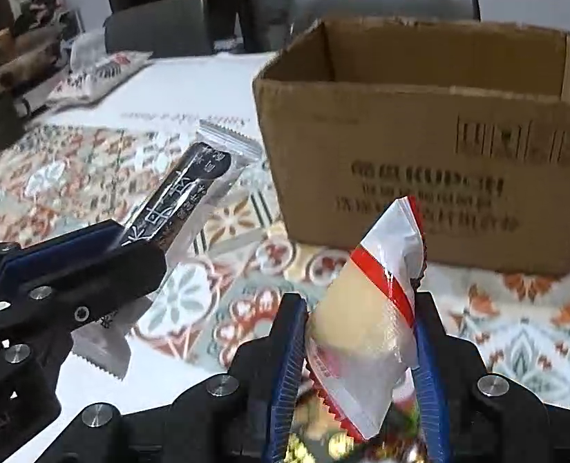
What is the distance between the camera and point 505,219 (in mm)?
261

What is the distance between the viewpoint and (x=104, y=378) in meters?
0.307

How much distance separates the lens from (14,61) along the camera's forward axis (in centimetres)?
71.2

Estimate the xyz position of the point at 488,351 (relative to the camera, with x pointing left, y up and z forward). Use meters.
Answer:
(-0.134, -0.084, 0.257)

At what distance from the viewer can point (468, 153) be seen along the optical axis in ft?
0.779

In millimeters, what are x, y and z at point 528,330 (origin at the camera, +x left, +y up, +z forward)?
(-167, -74, 258)

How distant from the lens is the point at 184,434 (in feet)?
0.232

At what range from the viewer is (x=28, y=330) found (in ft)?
0.288

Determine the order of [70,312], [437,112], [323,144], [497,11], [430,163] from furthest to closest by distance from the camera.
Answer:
[497,11], [323,144], [430,163], [437,112], [70,312]

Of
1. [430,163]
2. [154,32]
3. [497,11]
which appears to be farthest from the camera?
[497,11]

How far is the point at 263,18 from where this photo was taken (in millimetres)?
1675

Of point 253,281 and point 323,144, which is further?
point 253,281

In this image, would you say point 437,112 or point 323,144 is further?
point 323,144

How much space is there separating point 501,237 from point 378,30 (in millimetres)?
212

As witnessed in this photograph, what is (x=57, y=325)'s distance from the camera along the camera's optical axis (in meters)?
0.095

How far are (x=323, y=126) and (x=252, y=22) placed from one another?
166.3 cm

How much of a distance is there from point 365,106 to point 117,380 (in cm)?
27.1

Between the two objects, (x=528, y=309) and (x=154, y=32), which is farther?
(x=154, y=32)

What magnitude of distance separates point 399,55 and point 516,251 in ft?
0.665

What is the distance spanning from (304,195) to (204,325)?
128 millimetres

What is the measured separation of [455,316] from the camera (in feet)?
0.934

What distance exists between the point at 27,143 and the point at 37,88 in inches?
6.10

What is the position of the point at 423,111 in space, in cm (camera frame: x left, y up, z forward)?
(-8.0, 7.0, 23.1)
